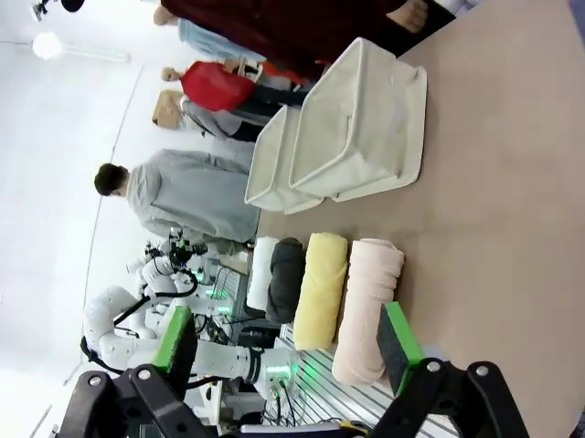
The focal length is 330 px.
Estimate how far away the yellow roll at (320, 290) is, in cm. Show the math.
Physical span ≈ 21.9 cm
Opposite edges: (310, 348), (331, 233)
Apparent span = √((331 − 310)² + (348 − 233)²) = 117 px
Distance from the camera = focal length × physical span ÷ apparent span = 330 × 21.9 ÷ 117 = 61.8 cm
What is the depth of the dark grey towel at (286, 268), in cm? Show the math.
Physical span ≈ 20.9 cm
Opposite edges: (279, 322), (291, 238)
Apparent span = √((291 − 279)² + (322 − 238)²) = 85 px
Distance from the camera = focal length × physical span ÷ apparent span = 330 × 20.9 ÷ 85 = 81.1 cm
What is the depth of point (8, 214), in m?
3.63
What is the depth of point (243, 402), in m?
2.11
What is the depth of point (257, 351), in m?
1.08
